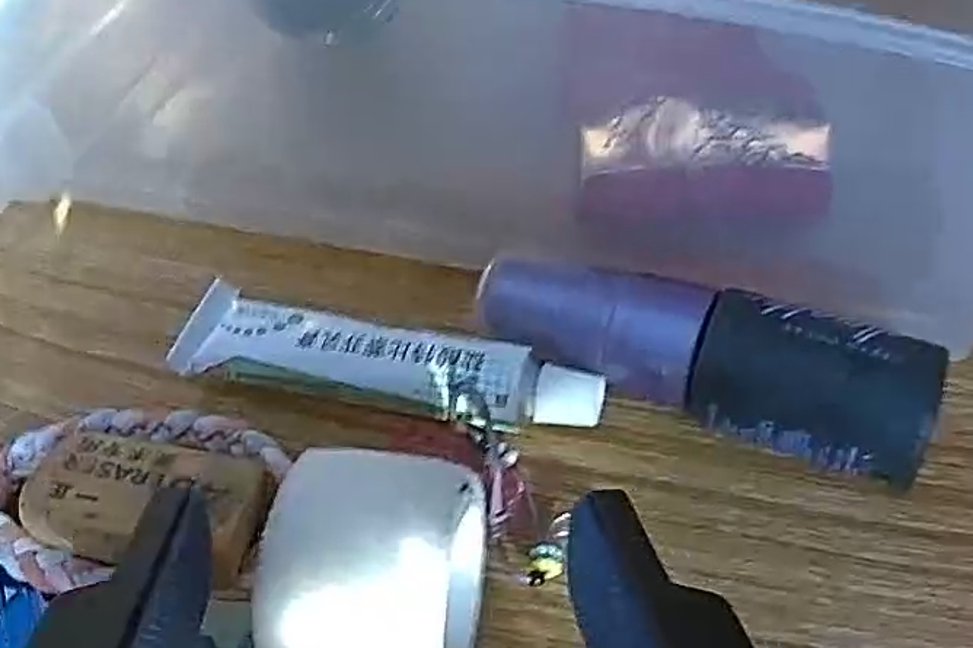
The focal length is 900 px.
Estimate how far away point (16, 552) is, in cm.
14.7
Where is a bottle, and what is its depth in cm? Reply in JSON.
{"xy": [816, 386], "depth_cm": 13.5}
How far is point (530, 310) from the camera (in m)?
0.163
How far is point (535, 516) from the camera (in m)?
0.152
